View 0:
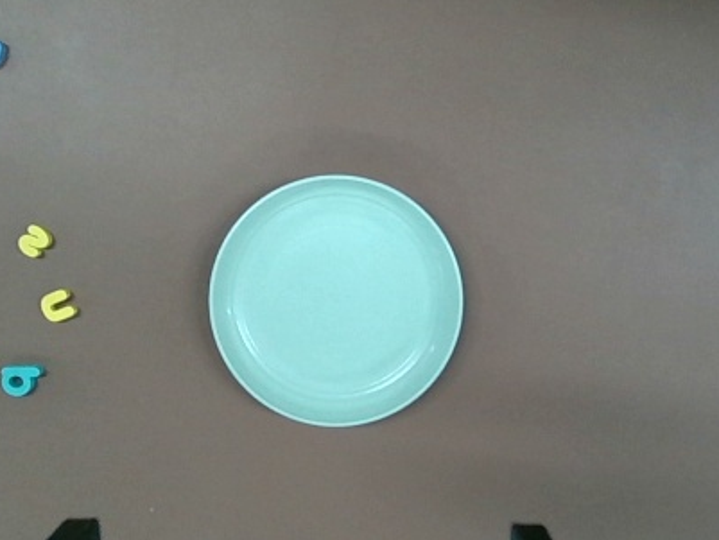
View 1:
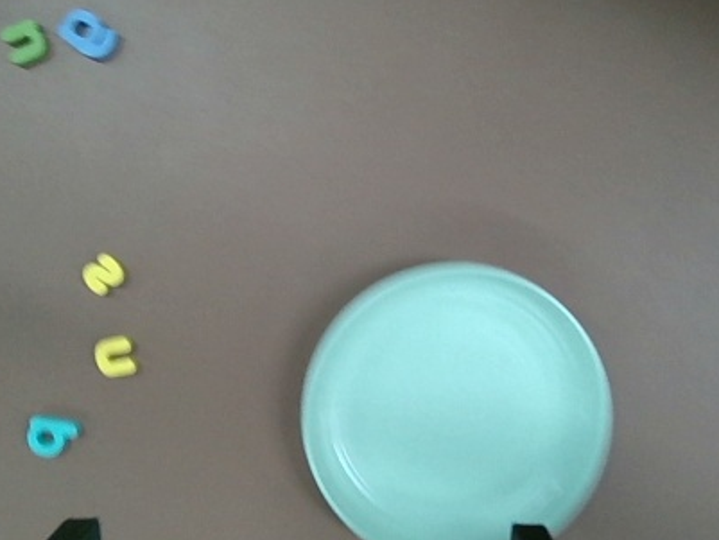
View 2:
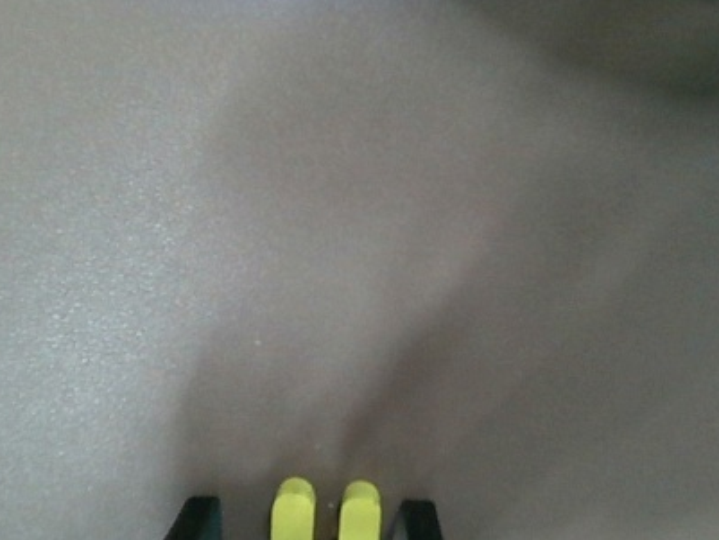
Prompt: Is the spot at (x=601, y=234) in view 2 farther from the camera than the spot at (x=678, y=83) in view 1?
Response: No.

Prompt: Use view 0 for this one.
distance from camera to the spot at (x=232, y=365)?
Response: Around 545 mm.

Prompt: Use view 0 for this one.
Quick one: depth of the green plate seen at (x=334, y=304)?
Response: Around 562 mm.

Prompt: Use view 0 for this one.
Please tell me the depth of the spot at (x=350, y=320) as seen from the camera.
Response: Around 564 mm.

